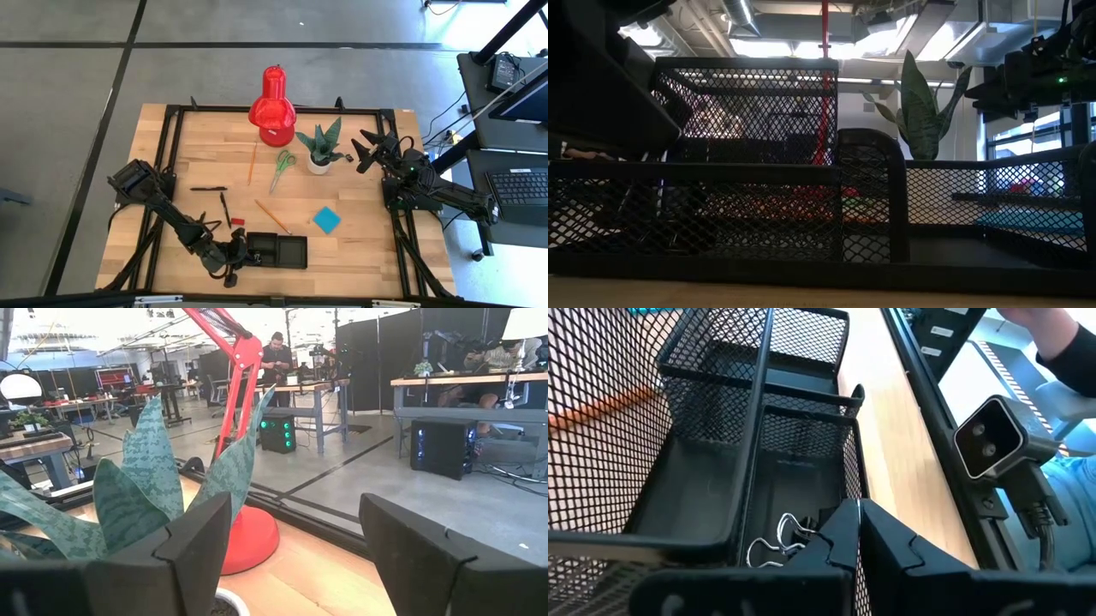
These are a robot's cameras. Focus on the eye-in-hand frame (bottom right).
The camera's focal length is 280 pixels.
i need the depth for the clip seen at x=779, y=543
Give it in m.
0.145 meters.

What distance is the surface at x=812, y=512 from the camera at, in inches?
6.4 inches.

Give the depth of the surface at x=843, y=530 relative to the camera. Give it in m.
0.077 meters.

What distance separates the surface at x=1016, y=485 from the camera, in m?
0.170 meters.

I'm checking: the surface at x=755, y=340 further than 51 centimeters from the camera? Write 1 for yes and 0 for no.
0

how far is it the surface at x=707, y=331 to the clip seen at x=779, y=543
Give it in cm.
15.5 centimeters.

